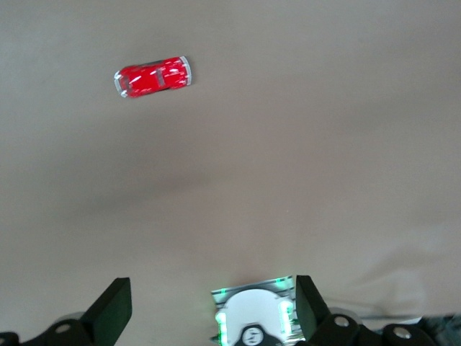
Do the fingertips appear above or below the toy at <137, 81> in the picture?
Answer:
Below
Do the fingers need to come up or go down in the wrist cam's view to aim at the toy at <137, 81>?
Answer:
Up
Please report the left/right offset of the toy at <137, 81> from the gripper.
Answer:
13.8cm to the left
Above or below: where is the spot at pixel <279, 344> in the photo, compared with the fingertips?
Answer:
Below
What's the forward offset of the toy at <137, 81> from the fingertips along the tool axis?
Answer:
About 28.2cm
